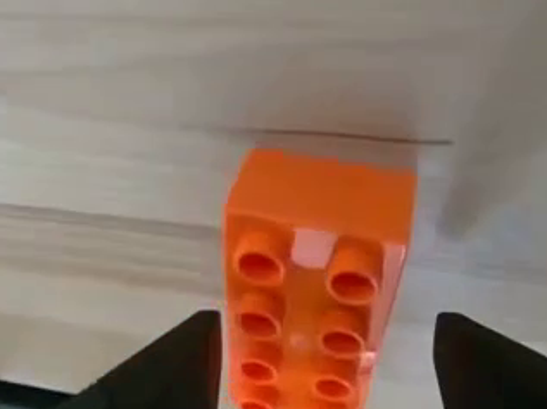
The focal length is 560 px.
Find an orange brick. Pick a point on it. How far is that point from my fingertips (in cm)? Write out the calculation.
Where the fingertips would meet: pixel (335, 328), depth ~ 10.9 cm
Orange brick: pixel (318, 289), depth ~ 9.9 cm
Ahead = object depth - fingertip depth = 9.9 - 10.9 = -1.0 cm
Right of the fingertips ~ -0.4 cm
Down from the fingertips ~ -0.9 cm
Straight-line distance = sqrt(ahead**2 + right**2 + down**2) = sqrt((-1.0)**2 + (-0.4)**2 + (-0.9)**2) = 1.4 cm
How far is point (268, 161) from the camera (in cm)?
10.5
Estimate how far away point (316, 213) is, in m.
0.094
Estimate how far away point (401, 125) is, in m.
0.097
